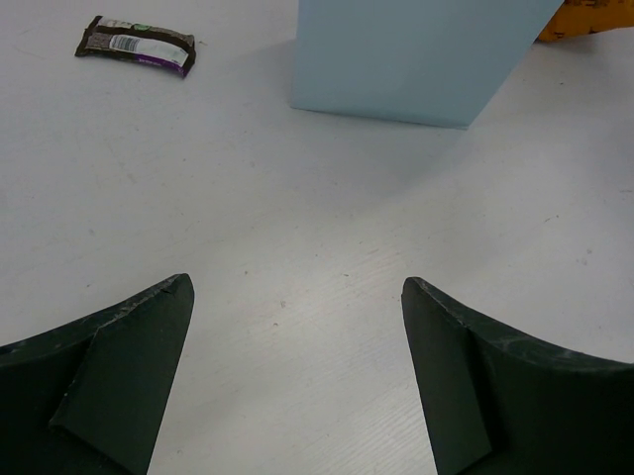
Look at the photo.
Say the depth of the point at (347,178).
Close to 41.3 cm.

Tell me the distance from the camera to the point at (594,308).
Maybe 38.7 cm.

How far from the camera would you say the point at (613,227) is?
I'd estimate 42.6 cm.

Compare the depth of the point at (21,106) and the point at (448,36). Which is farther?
Probably the point at (21,106).

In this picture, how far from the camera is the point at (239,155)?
The camera is 41.0 cm from the point at (239,155).

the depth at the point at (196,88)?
43.7 cm, roughly.

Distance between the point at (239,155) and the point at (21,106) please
Somewhere around 23.5 cm.

